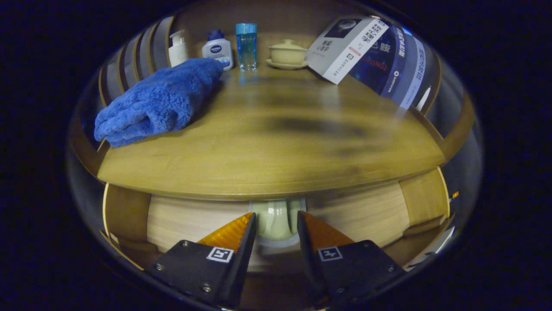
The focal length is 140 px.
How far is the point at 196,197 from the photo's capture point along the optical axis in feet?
0.259

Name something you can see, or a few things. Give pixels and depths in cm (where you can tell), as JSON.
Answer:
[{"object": "pale green ceramic cup", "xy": [276, 217]}, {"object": "turquoise cap", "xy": [246, 27]}, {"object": "saucer", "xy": [287, 66], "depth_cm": 21.0}, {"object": "drawer", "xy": [181, 217]}, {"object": "fluffy blue towel", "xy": [157, 101]}, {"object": "dark blue cap", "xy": [215, 35]}]

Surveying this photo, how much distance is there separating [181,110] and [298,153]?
0.102 metres

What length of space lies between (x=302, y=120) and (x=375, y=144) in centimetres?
7.4

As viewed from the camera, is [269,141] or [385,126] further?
[385,126]

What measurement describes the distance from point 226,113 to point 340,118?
0.114 metres

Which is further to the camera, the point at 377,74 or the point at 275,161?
the point at 377,74

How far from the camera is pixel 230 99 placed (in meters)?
0.143

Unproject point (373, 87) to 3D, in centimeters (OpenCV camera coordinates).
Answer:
(19.0, -17.3, 19.9)

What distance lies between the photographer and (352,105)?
149 mm

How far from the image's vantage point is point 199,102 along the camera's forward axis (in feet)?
0.357

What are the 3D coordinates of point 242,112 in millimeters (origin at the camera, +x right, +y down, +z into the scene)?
(-36, -55, 126)

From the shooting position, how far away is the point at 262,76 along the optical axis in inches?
7.67

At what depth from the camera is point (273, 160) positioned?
0.094 metres

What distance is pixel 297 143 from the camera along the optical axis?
0.104 meters

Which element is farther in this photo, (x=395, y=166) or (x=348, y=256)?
(x=395, y=166)

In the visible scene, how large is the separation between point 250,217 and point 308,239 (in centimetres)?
6.2

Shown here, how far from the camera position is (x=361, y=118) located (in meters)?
0.132
